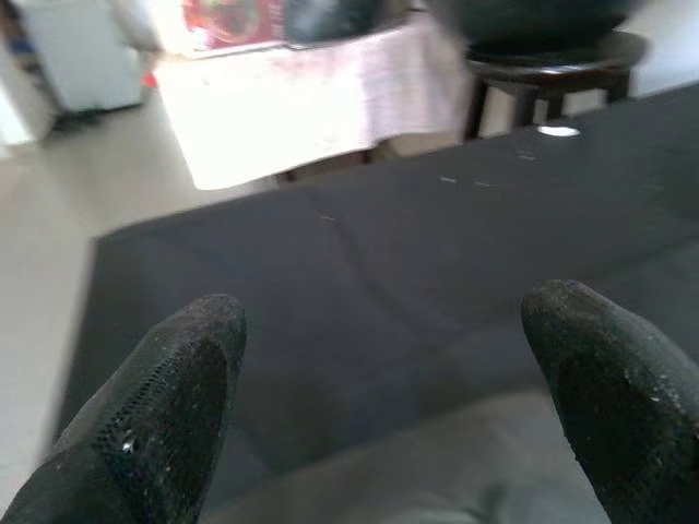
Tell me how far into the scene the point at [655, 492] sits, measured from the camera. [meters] It's about 0.066 m away.
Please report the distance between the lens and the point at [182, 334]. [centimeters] 7.7 cm, roughly.
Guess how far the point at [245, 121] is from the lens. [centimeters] 80.4 cm.
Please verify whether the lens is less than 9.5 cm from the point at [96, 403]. yes
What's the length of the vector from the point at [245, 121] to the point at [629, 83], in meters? They're about 0.618 m apart.
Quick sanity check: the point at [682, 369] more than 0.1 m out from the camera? no
